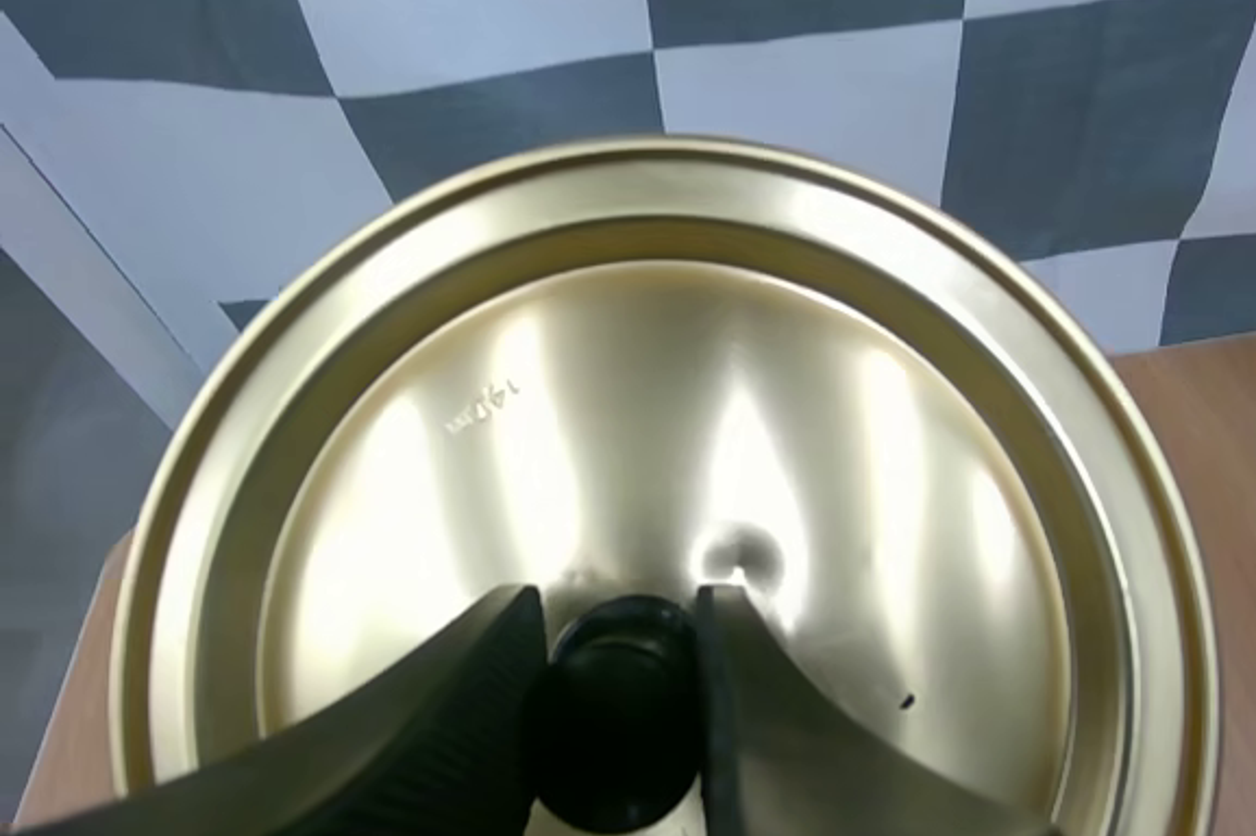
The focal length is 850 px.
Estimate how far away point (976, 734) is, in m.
0.14
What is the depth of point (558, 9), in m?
0.40
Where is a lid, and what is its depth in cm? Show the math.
Pixel: (665, 366)
Edges: (180, 433), (1200, 568)
Size in pixels = sqrt((1200 - 180)^2 + (568 - 433)^2) = 1029 px
Physical size ≈ 17.4 cm
Distance from the camera = focal length * physical size / size in pixels = 850 * 17.4 / 1029 = 14.4 cm
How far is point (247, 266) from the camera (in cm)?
50.1
